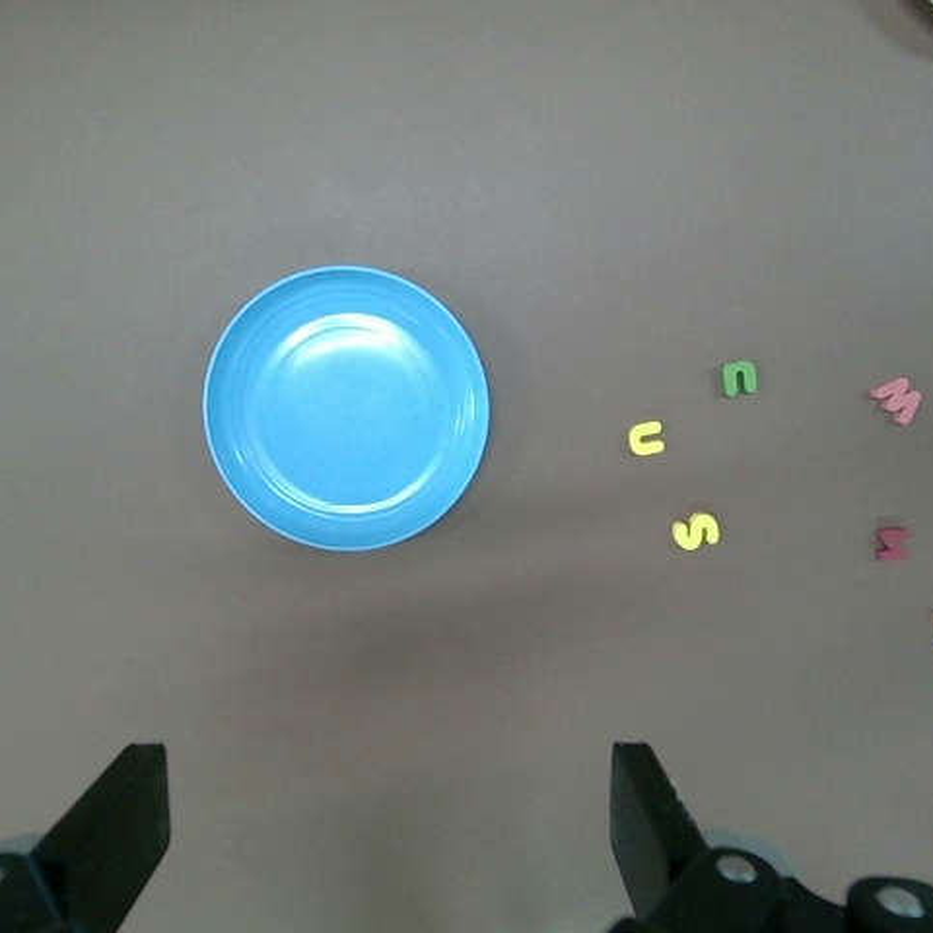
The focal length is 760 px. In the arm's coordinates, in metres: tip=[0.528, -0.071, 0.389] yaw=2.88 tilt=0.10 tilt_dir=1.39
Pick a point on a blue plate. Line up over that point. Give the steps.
Blue plate: pixel (345, 407)
Where the gripper would land: (420, 459)
Gap right in the picture: about -0.053 m
Gap up in the picture: about 0.039 m
Picture right, in the arm's axes = (cos(yaw), sin(yaw)) = (cos(2.88), sin(2.88)) = (-0.966, 0.259)
Picture up, in the arm's axes = (-sin(yaw), cos(yaw)) = (-0.259, -0.966)
Move = gap right * picture right + gap up * picture up = -0.053 * (-0.966, 0.259) + 0.039 * (-0.259, -0.966) = (0.041, -0.051) m
New position = tip + move = (0.528, -0.071) + (0.041, -0.051) = (0.569, -0.122) m
Length of the move = sqrt(0.041^2 + (-0.051)^2) = 0.065 m
Already lined up (within 0.02 m)? 0.065 >= 0.02, so no
